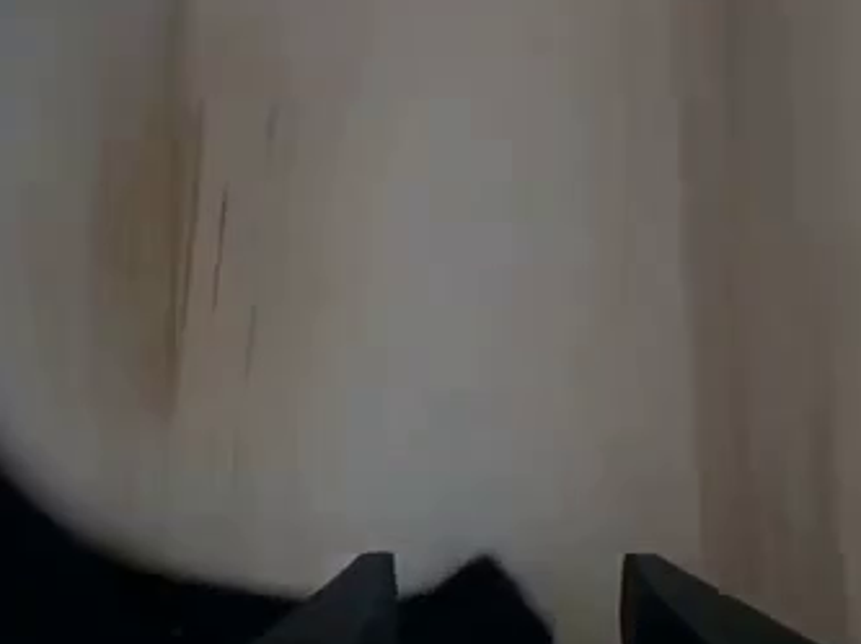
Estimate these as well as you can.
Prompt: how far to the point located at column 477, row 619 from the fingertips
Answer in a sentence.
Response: Right now, the point located at column 477, row 619 is 2.6 in from the gripper tips.

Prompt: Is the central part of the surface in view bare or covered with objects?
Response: The central part of the surface is bare.

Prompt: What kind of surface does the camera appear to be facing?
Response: A pale wooden surface

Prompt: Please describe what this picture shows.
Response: The picture shows a dim, blurry close view of a pale wood-grained surface with a few thin dark streaks, with dark shapes that appear to be parts of the gripper along the bottom edge.

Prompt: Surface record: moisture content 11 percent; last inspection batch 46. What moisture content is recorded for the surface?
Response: 11 percent

